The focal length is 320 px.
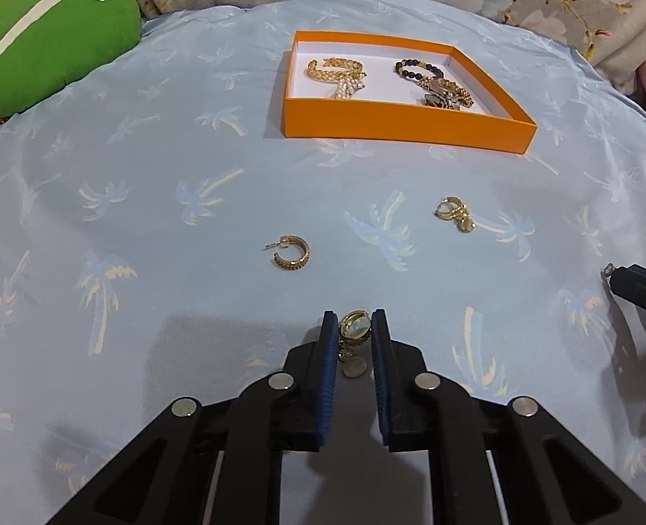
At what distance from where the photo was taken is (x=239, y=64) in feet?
1.010

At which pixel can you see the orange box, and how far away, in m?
(405, 128), 0.213 m

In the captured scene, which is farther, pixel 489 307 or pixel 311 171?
pixel 311 171

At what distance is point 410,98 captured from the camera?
271 mm

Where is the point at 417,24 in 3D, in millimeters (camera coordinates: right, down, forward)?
(136, -360, 371)

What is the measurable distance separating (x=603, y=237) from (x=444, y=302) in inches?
6.41

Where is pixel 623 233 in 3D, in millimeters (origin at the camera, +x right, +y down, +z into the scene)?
(251, -18, 179)

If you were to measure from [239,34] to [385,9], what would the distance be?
0.756 ft

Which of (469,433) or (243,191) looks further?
(243,191)

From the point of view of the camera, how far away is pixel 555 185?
0.680 ft

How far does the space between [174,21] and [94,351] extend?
548 millimetres

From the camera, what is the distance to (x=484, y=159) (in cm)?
21.8

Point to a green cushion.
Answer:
[46,39]

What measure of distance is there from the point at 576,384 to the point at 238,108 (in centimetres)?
30.6

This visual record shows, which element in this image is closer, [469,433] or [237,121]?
[469,433]

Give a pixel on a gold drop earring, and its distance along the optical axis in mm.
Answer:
(354, 327), 134 mm

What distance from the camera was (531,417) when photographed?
55 millimetres

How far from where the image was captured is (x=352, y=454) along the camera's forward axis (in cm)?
10.4

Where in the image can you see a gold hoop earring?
[292,253]

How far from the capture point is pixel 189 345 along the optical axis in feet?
0.414

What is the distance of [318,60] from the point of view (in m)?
0.318
